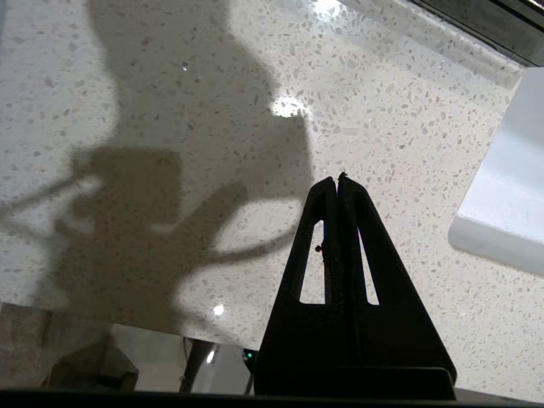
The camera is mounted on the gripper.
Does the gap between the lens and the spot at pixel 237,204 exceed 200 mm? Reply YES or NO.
YES
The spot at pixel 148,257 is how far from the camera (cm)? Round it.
around 26 cm
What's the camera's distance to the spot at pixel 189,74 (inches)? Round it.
around 9 in
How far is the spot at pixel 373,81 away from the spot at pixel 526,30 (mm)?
around 90 mm
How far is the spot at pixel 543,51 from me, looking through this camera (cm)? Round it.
around 21 cm
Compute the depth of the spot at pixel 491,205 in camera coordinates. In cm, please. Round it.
around 43 cm
